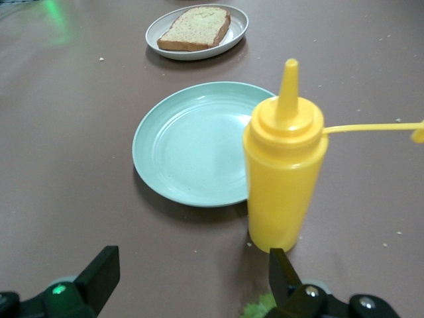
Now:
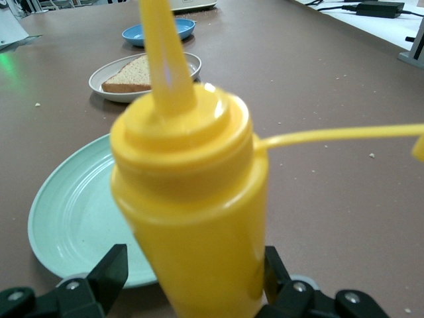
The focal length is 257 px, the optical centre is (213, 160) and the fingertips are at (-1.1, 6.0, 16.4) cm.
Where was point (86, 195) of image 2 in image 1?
[164, 142]
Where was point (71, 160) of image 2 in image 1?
[151, 113]
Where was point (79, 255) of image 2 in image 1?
[170, 185]
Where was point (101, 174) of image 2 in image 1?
[172, 126]
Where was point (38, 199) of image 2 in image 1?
[135, 143]
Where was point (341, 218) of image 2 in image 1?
[363, 170]
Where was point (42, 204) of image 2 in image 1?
[137, 147]
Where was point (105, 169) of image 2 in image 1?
[175, 122]
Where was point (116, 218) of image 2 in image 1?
[190, 161]
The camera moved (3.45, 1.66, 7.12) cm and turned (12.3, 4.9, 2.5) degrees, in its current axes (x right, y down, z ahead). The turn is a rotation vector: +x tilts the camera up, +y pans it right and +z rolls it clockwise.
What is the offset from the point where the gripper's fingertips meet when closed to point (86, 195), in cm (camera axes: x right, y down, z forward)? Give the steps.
Same point in image 1: (164, 142)
Lens distortion: small
Corrected for the turn = (164, 142) rotated by (-12.3, -4.9, -2.5) degrees = (141, 200)
Shift in x = 141 - 86 = 55 px
Pixels from centre = 141 - 213 = -72 px
Depth = (focal length * move right - pixels from centre * move ahead) / shift = (257 * 3.45 - (-72) * 7.12) / 55 = (886.65 - (-512.64)) / 55 = 1399.29 / 55 = 25.4 cm
Right of the camera ~ -12.7 cm
Down from the camera ~ 3.6 cm
From the fingertips = (right, down, depth) - fingertips = (-12.7, 3.6, 25.4) - (-1.1, 6.0, 16.4) = (-11.6, -2.4, 9.0) cm
If I closed now, would that point be between the fingertips? no
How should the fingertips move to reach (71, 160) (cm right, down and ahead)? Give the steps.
Same point in image 1: (151, 113)
Lens distortion: small
Corrected for the turn = (151, 113) rotated by (-12.3, -4.9, -2.5) degrees = (127, 171)
Shift in x = 127 - 71 = 56 px
Pixels from centre = 127 - 213 = -86 px
Depth = (focal length * move right - pixels from centre * move ahead) / shift = (257 * 3.45 - (-86) * 7.12) / 56 = (886.65 - (-612.32)) / 56 = 1498.97 / 56 = 26.8 cm
Right of the camera = (x - centre x) * depth / focal length = (71 - 213) * 26.8 / 257 = -14.8 cm
Down from the camera = (y - centre y) * depth / focal length = (160 - 160) * 26.8 / 257 = 0.0 cm
From the fingertips = (right, down, depth) - fingertips = (-14.8, 0.0, 26.8) - (-1.1, 6.0, 16.4) = (-13.7, -6.0, 10.4) cm
If I closed now, would that point be between the fingertips? no
